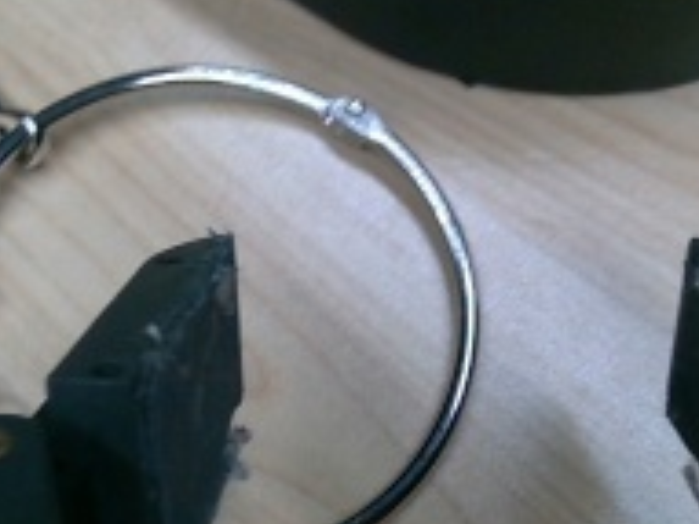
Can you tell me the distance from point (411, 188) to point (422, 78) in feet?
0.08

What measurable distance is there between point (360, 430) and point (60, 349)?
0.05 metres

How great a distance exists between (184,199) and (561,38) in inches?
2.77

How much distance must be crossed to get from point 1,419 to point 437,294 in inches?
3.06

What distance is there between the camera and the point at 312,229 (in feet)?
0.45

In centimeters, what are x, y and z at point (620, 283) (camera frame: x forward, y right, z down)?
(13.3, 4.6, 0.4)

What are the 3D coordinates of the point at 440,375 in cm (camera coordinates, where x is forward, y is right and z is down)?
(12.7, 1.5, 1.8)

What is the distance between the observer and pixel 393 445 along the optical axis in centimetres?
12.2

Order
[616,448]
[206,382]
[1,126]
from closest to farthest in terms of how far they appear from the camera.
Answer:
[206,382]
[616,448]
[1,126]

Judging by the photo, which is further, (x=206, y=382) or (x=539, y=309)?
(x=539, y=309)

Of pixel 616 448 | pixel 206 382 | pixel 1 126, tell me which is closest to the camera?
pixel 206 382

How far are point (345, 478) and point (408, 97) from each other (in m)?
0.07

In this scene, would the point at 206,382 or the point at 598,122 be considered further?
the point at 598,122

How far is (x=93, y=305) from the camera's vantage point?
0.13 m

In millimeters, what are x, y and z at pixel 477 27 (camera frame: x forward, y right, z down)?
(136, 22, -40)

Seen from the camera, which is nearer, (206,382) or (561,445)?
(206,382)

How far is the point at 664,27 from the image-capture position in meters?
0.13

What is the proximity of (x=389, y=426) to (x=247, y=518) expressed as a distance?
0.99 inches

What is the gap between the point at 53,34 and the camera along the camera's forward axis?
15.5 centimetres

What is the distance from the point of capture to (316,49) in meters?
0.15

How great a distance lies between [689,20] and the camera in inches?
5.12

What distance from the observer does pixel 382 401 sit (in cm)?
12.5

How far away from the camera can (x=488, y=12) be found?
132mm
